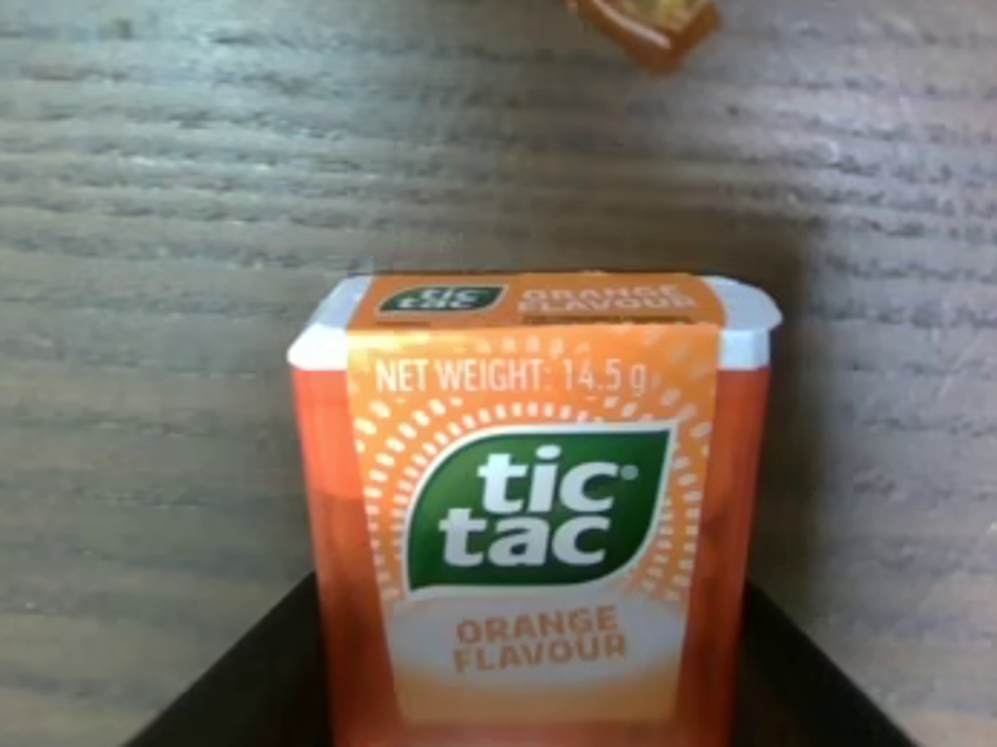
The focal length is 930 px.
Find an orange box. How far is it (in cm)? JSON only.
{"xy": [527, 406], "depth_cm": 7.1}
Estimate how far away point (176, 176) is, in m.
0.081
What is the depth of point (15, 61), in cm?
7.8
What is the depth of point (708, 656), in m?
0.077
